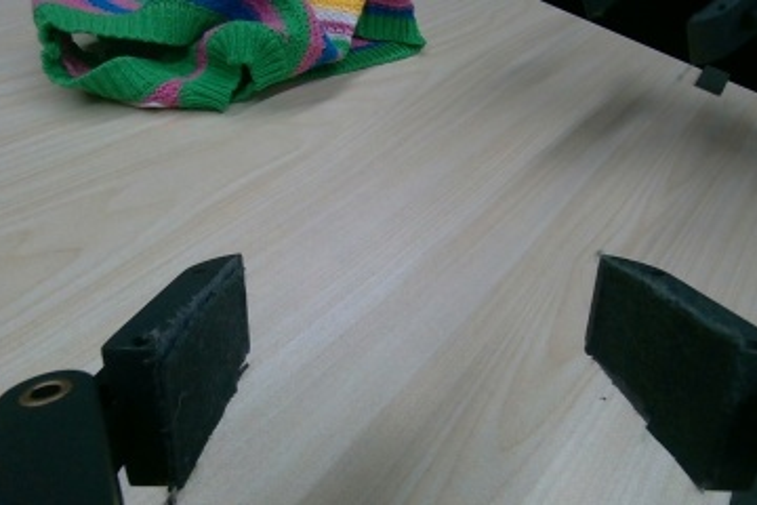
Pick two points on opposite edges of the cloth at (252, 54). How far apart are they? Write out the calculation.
True size ≈ 21.7 cm
Edge pixels: (43, 54), (408, 54)
Apparent size = 408 - 43 = 365 px
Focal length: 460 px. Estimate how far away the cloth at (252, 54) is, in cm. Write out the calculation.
Depth = focal length × true size / apparent size = 460 × 21.7 / 365 = 27.3 cm
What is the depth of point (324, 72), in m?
0.295
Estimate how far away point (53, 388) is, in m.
0.063
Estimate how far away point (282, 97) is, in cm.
27.1
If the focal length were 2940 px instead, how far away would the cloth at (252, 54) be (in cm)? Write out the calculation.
Depth = focal length × true size / apparent size = 2940 × 21.7 / 365 = 174.8 cm
